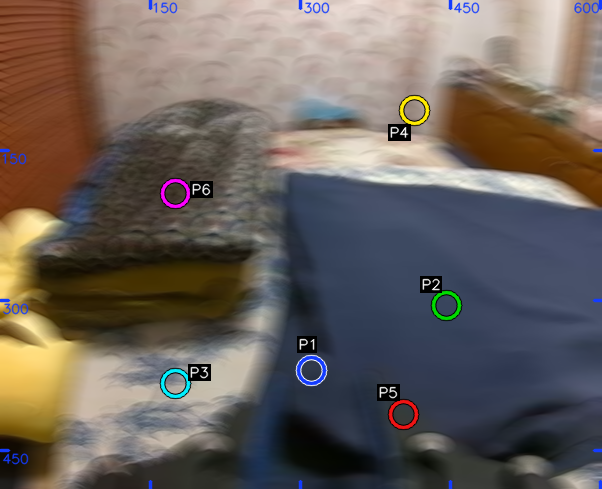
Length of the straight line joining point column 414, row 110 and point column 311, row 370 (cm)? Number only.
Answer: 233.2
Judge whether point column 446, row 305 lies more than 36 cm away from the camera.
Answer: no
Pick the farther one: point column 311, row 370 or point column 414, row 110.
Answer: point column 414, row 110
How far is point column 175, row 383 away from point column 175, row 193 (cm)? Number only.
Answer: 13.1
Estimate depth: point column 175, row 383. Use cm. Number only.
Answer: 17.0
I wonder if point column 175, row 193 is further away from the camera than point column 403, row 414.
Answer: yes
